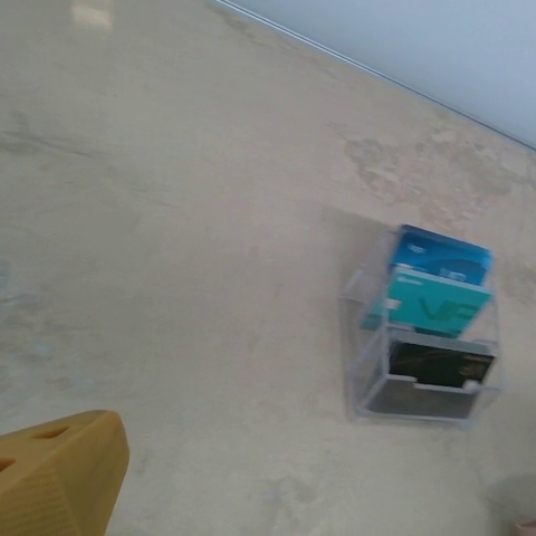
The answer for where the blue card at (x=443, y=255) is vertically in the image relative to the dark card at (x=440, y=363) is up.
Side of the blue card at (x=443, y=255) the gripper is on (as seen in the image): left
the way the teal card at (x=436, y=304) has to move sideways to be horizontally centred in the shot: left.
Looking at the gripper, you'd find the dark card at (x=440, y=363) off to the right in this shot.
